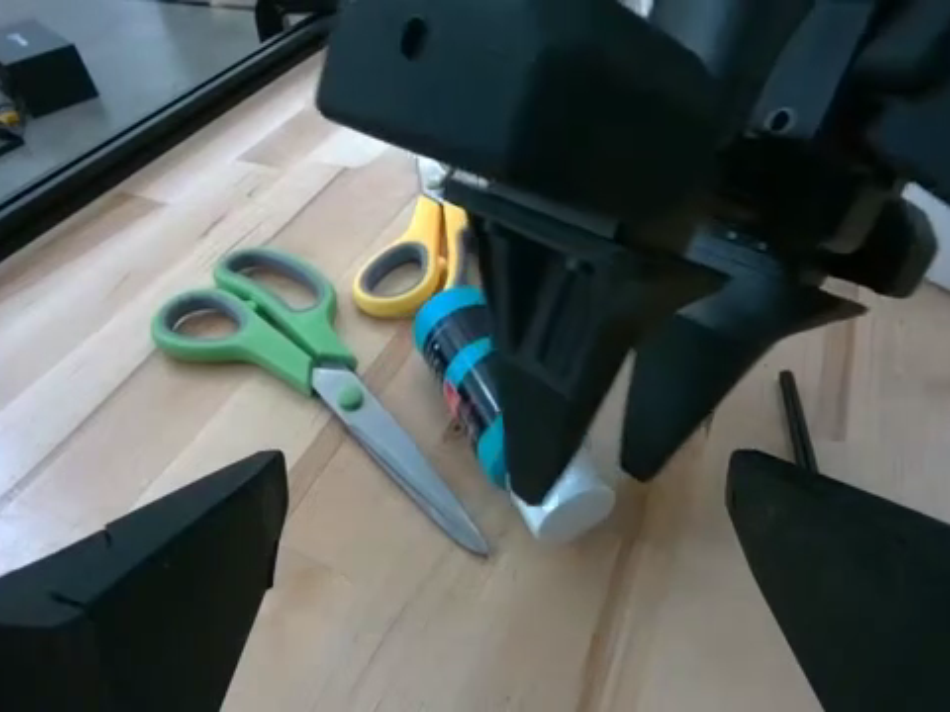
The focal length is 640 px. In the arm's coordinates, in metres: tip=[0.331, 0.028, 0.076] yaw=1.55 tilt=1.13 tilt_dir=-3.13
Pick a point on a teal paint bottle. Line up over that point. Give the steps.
Teal paint bottle: pixel (477, 396)
Spot straight below the gripper: (514, 680)
Offset right in the image ~ -0.007 m
Offset up in the image ~ 0.081 m
Image right, in the arm's axes = (cos(yaw), sin(yaw)) = (cos(1.55), sin(1.55)) = (0.021, 1.000)
Image up, in the arm's axes = (-sin(yaw), cos(yaw)) = (-1.000, 0.021)
Move = offset right * image right + offset up * image up = -0.007 * (0.021, 1.000) + 0.081 * (-1.000, 0.021) = (-0.081, -0.005) m
Target = tip + move = (0.331, 0.028) + (-0.081, -0.005) = (0.250, 0.023) m
Length of the move = sqrt((-0.081)**2 + (-0.005)**2) = 0.081 m
Lined up already (within 0.02 m)? 0.081 >= 0.02, so no
